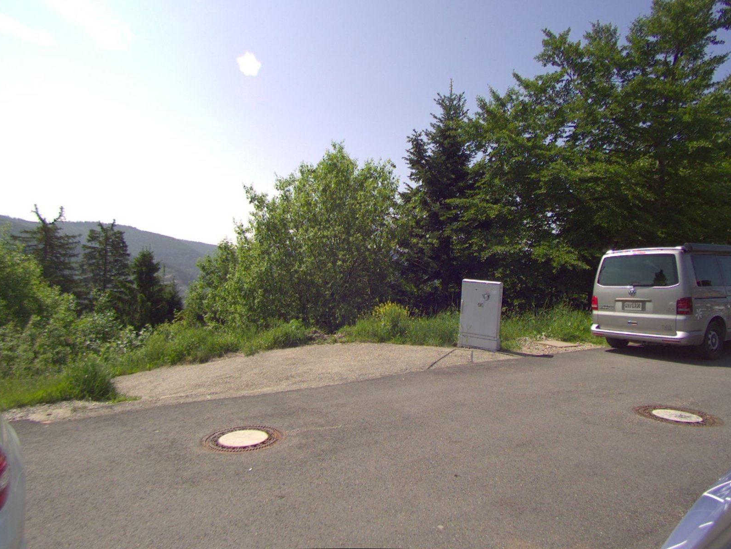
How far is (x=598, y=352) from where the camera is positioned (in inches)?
341

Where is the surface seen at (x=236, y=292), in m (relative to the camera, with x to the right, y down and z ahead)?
(-4.06, 0.54, 14.17)

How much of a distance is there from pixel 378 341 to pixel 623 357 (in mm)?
4592

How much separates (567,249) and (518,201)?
2.83 metres

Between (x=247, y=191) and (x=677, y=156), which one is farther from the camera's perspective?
(x=247, y=191)

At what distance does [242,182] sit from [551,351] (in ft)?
35.4

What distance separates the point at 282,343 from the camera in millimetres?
9422

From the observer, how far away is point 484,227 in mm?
14493

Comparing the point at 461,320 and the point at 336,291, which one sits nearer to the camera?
the point at 461,320

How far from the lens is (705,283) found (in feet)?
27.0

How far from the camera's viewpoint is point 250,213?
49.9ft

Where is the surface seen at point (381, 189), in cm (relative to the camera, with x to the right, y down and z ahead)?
(47, -246, 1357)

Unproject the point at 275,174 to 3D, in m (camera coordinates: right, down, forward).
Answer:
(-2.82, -3.02, 14.16)

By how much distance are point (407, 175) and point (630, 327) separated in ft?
36.0

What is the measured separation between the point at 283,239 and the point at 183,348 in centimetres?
688

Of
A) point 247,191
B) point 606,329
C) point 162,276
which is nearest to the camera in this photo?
point 606,329

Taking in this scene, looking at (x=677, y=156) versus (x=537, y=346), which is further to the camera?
(x=677, y=156)

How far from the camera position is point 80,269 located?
5261cm

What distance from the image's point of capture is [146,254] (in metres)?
32.2

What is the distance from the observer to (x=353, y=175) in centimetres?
1583

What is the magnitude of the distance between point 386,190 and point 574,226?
6160 mm

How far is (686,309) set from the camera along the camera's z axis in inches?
308

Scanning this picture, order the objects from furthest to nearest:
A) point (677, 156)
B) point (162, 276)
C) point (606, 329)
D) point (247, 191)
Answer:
point (162, 276) → point (247, 191) → point (677, 156) → point (606, 329)
